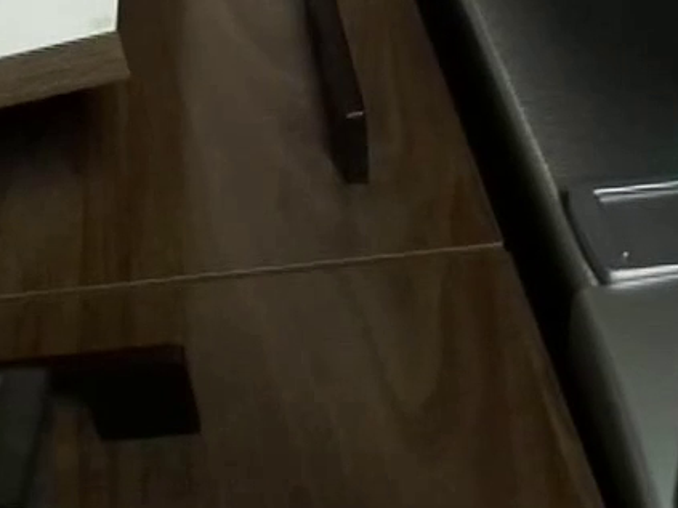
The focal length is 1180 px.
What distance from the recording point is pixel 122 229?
0.482 metres

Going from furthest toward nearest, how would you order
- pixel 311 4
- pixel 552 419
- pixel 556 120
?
1. pixel 311 4
2. pixel 556 120
3. pixel 552 419

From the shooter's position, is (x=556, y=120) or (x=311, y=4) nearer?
(x=556, y=120)

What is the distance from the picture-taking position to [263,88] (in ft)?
1.861

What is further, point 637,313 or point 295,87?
point 295,87

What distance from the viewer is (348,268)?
0.455m

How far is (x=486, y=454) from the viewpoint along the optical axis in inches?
14.86

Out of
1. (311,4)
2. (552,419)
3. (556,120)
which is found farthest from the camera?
(311,4)

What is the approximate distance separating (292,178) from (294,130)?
38 millimetres

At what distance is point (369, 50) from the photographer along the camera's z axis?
58.8 cm

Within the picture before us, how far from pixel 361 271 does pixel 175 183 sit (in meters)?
0.102

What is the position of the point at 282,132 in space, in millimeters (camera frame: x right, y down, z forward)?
(-26, -55, 535)

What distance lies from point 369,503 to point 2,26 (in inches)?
8.25

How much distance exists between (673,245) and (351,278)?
11.1cm

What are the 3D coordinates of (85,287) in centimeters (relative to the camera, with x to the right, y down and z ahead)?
(-10.0, 1.3, 45.5)

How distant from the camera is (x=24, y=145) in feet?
1.766

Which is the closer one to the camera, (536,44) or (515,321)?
(515,321)

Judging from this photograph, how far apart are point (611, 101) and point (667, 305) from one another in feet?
0.412

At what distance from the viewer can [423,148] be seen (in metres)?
0.519

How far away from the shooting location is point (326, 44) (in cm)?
54.1

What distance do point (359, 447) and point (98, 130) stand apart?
0.770 feet

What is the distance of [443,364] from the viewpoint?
1.351ft

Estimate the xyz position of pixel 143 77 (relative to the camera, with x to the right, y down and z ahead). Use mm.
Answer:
(-98, -88, 582)
